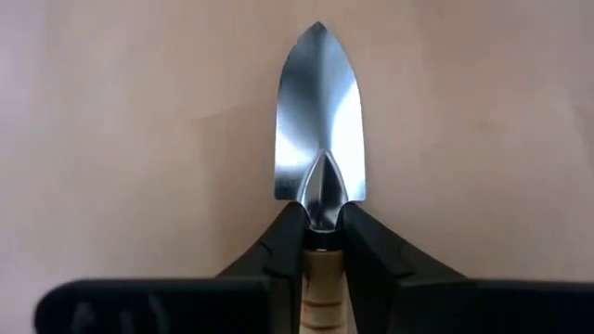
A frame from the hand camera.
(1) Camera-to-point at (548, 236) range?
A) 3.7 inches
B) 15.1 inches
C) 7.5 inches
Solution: A)
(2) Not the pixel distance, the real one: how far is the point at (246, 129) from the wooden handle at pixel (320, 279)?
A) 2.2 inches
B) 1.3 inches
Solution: A)
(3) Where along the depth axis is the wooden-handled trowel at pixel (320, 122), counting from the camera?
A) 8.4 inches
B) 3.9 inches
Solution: B)
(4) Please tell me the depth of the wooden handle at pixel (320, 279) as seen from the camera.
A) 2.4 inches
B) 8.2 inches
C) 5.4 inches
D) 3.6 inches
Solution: D)
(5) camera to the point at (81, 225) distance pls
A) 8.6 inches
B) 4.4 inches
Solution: B)
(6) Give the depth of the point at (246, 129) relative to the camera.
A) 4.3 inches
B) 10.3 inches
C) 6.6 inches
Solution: A)
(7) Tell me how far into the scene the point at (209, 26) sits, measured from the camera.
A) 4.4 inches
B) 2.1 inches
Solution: A)
